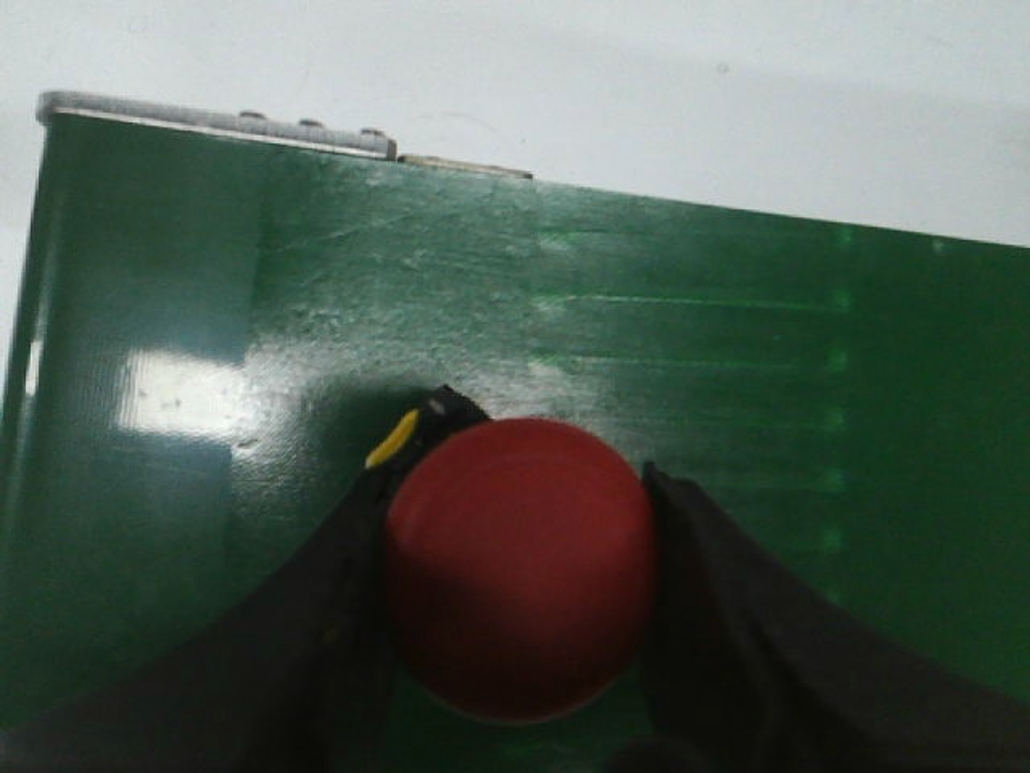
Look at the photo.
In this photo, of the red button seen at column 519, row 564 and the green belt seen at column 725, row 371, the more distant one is the green belt.
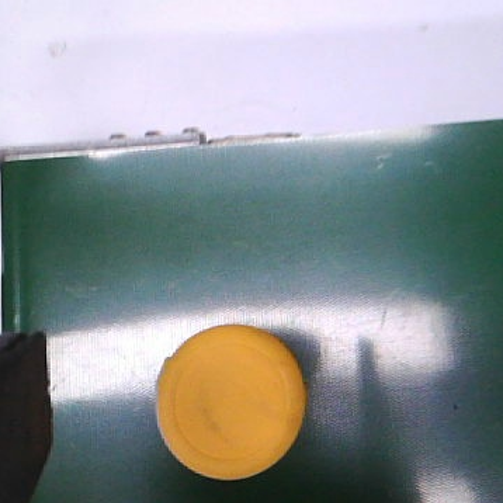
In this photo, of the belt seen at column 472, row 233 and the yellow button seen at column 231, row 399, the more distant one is the belt.
